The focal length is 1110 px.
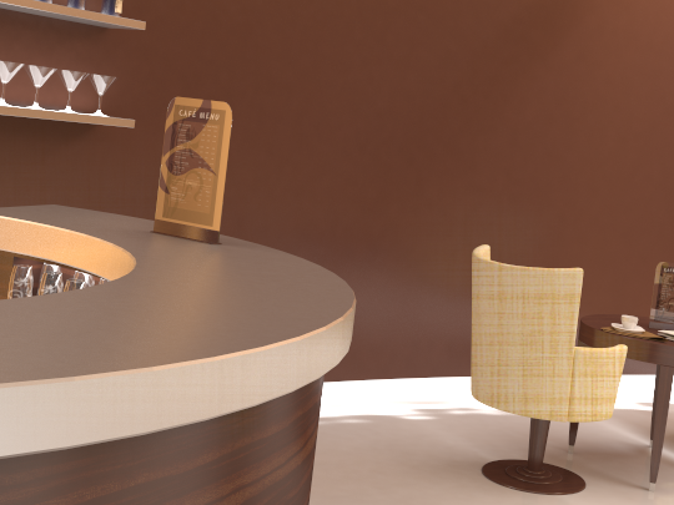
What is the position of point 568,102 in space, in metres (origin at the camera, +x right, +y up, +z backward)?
(1.42, 0.92, -6.67)

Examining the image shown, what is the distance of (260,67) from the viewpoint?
5536 millimetres

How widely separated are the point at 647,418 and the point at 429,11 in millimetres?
2691

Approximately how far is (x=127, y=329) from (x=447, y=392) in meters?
4.86

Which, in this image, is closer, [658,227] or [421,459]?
[421,459]

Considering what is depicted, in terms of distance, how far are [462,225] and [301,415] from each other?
430 centimetres

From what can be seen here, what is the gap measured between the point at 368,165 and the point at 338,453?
165 cm

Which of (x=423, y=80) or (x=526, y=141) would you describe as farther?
(x=526, y=141)

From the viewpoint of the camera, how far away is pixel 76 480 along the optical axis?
1.65 metres

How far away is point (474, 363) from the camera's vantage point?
4957 mm

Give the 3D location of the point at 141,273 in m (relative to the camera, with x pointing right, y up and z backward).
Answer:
(-0.44, -0.05, -2.55)

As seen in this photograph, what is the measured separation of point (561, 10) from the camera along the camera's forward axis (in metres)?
6.54

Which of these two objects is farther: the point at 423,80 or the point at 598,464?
the point at 423,80

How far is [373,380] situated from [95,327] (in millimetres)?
4592

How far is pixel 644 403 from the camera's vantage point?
6.85 metres

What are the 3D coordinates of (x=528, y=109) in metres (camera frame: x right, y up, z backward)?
(1.15, 0.86, -6.54)

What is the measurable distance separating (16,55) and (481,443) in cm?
285

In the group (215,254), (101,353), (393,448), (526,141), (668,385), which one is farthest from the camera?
(526,141)

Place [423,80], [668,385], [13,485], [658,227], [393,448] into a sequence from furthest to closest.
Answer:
[658,227] > [423,80] > [393,448] > [668,385] > [13,485]

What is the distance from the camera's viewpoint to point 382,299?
6.23 metres

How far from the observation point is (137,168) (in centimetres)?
518

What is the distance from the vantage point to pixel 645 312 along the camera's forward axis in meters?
7.17

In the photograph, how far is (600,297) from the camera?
700cm
